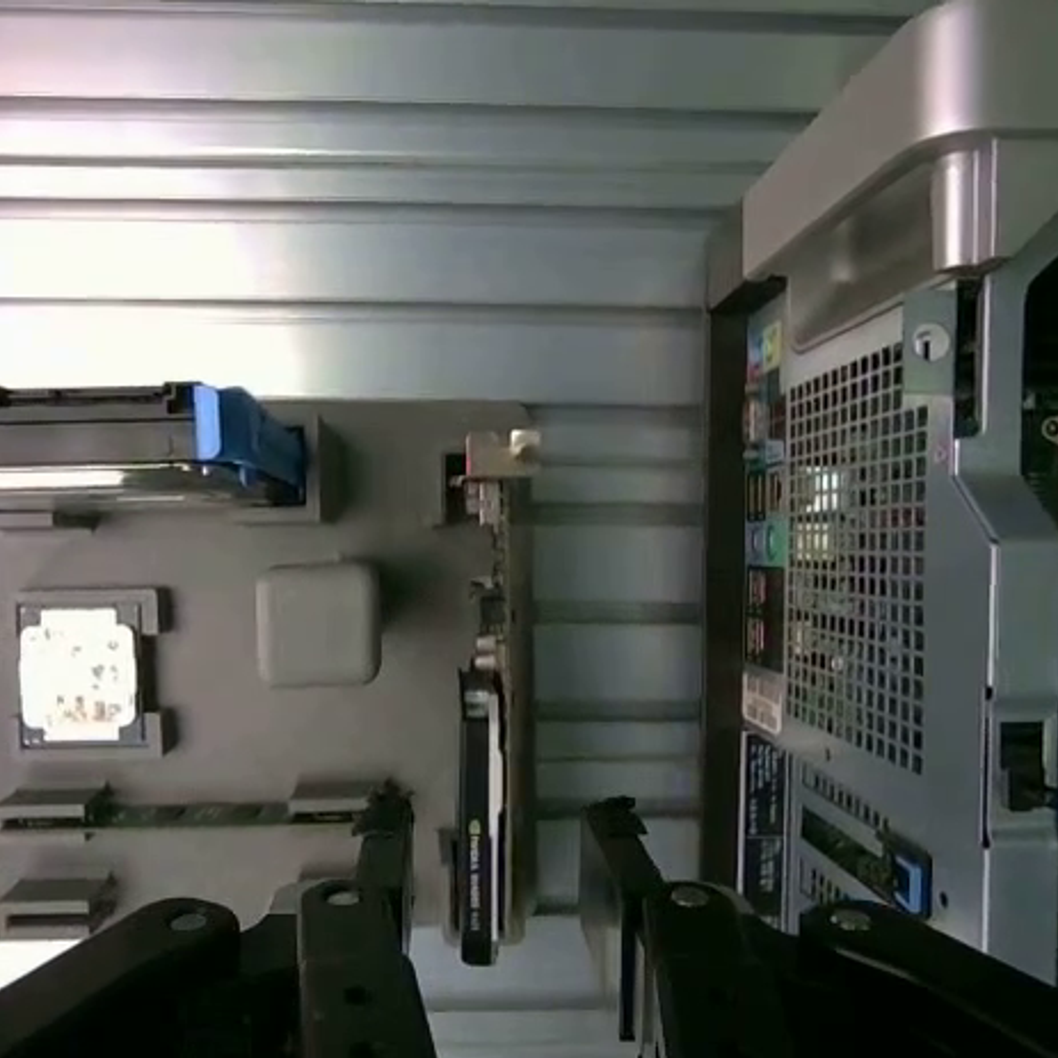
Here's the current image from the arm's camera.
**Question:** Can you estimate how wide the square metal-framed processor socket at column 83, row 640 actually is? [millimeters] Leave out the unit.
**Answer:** 50

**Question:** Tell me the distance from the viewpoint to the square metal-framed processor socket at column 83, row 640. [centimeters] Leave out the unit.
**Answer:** 34.1

